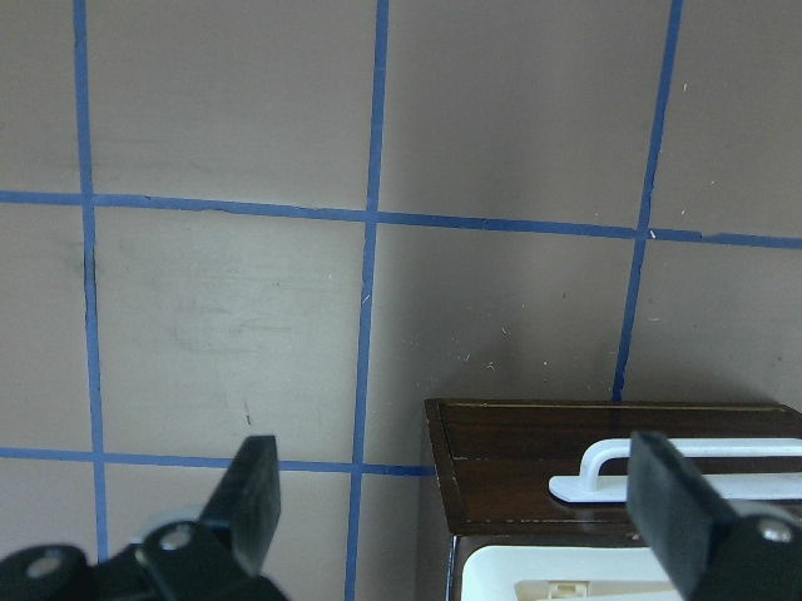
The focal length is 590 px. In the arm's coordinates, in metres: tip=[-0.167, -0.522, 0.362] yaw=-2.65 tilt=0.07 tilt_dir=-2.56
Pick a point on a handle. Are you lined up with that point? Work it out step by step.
Handle: pixel (589, 487)
Where the gripper would land: (406, 261)
Error right in the image ≈ 0.110 m
Error up in the image ≈ -0.129 m
Image right, in the arm's axes = (cos(yaw), sin(yaw)) = (cos(-2.65), sin(-2.65)) = (-0.882, -0.472)
Image up, in the arm's axes = (-sin(yaw), cos(yaw)) = (0.472, -0.882)
Move = error right × image right + error up × image up = 0.110 × (-0.882, -0.472) + (-0.129) × (0.472, -0.882) = (-0.158, 0.062) m
Target = tip + move = (-0.167, -0.522) + (-0.158, 0.062) = (-0.325, -0.460) m
Distance to move = √((-0.158)² + 0.062²) = 0.170 m
Lined up (within 0.02 m)? 0.170 ≥ 0.02, so no
